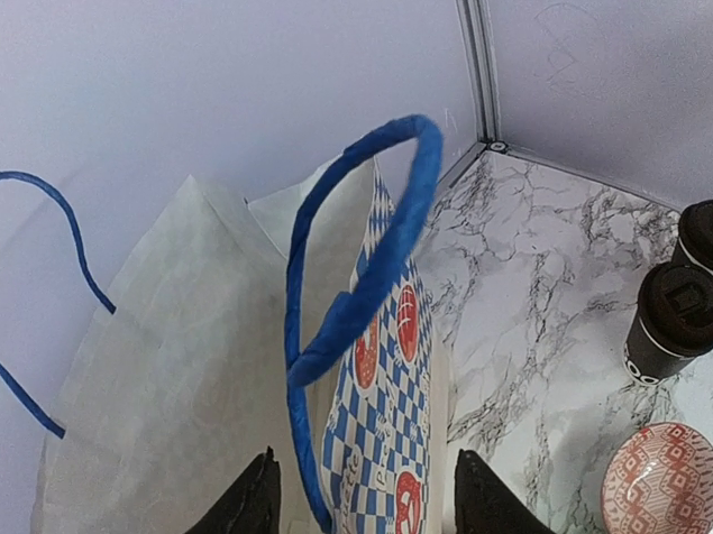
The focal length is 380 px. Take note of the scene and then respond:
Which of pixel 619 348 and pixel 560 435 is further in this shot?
pixel 619 348

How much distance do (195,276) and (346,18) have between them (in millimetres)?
313

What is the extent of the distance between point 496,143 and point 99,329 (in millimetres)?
658

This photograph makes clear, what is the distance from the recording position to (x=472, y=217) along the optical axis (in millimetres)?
515

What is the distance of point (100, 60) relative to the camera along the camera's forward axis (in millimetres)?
208

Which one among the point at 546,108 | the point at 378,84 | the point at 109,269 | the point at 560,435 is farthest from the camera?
the point at 546,108

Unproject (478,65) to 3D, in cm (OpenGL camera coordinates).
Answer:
(20.1, 33.5, -54.6)

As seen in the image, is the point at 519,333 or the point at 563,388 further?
the point at 519,333

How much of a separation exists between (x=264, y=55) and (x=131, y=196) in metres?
0.17

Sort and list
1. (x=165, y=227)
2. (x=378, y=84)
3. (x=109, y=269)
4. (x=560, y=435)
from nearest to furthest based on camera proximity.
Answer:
(x=165, y=227)
(x=109, y=269)
(x=560, y=435)
(x=378, y=84)

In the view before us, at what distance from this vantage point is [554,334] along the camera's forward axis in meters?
0.37

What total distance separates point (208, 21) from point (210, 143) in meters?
0.11

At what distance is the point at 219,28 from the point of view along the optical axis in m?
0.27

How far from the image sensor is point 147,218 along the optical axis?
0.29m

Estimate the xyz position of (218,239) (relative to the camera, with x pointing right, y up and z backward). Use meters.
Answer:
(-0.097, 0.020, -0.254)

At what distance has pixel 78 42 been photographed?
18.9 cm

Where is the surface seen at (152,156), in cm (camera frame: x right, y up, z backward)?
(-16.7, 9.1, -27.1)

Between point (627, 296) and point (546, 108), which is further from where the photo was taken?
point (546, 108)

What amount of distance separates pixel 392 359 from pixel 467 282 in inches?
11.26

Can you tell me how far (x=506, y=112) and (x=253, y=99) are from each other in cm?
48.0

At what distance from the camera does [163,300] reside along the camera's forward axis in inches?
8.52

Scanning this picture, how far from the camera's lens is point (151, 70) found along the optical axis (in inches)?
9.48

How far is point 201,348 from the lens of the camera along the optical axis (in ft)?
0.81
